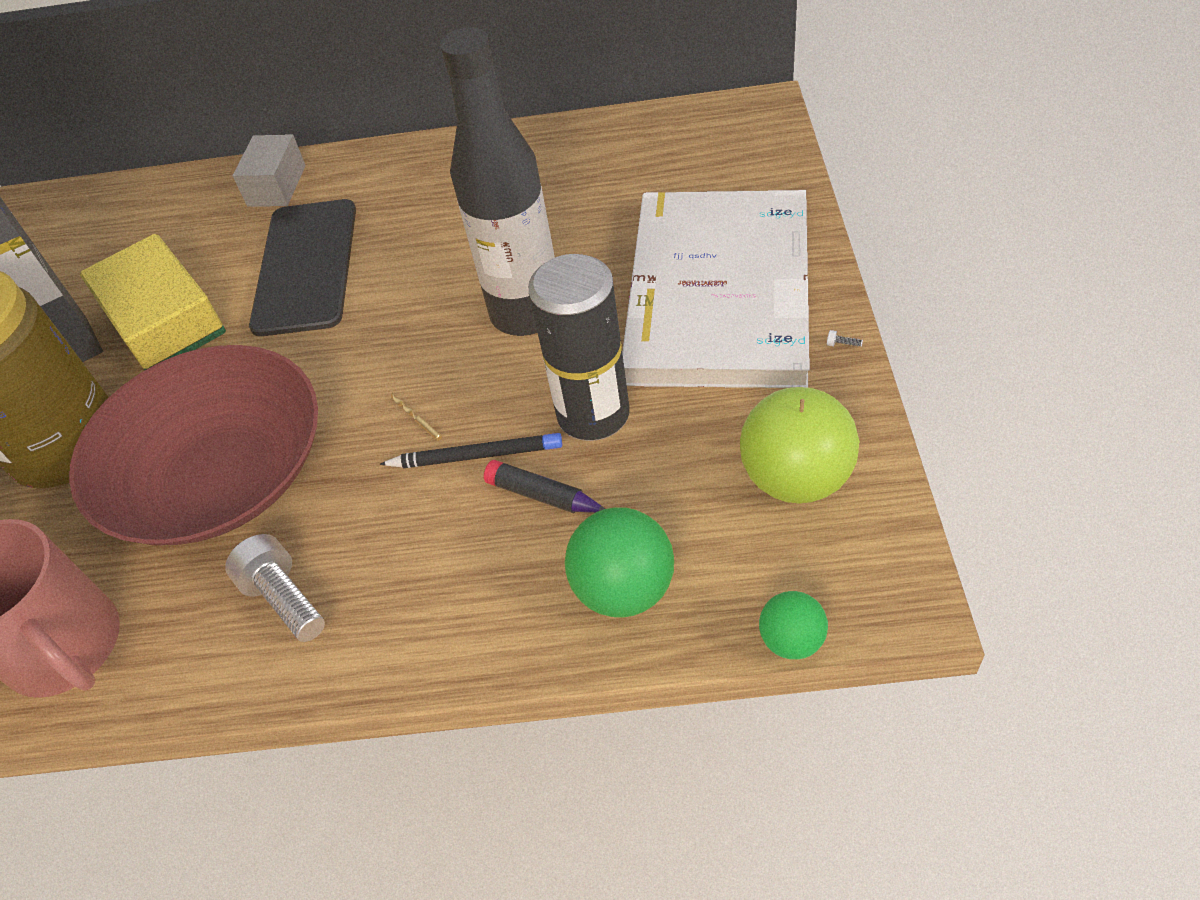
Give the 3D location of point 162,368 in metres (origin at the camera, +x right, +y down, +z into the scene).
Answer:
(-0.324, -0.060, 0.754)

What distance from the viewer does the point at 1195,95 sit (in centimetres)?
204.7

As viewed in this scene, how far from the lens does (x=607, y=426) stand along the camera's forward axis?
70.9 cm

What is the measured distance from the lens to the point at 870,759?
1.312m

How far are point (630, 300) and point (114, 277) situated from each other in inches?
16.55

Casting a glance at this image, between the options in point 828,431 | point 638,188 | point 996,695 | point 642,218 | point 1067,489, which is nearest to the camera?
point 828,431

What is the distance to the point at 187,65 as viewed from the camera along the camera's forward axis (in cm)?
98.0

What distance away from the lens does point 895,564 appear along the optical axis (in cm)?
63.7

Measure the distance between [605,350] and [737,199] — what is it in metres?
0.253

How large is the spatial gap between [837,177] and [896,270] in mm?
283

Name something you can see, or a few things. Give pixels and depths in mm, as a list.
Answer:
- block [269, 170]: 902 mm
- bolt [842, 339]: 745 mm

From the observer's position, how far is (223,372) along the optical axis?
2.508 ft

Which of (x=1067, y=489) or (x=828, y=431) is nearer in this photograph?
(x=828, y=431)

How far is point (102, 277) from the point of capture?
2.713 ft

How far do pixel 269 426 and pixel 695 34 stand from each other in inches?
22.20

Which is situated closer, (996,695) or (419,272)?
(419,272)

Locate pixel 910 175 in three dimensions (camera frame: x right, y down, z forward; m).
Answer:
(0.607, -0.537, 1.992)

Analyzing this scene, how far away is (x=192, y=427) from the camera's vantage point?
763mm
